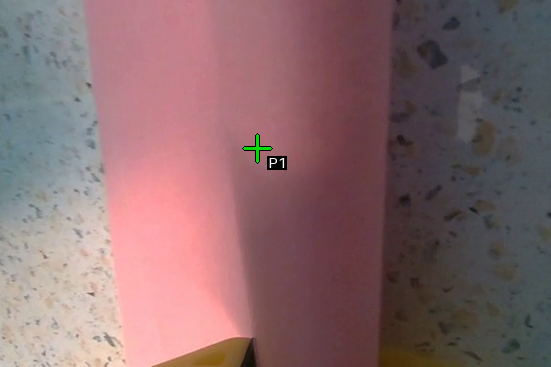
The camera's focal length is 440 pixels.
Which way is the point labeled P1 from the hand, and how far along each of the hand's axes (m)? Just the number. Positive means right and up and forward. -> (-0.008, 0.045, 0.008)
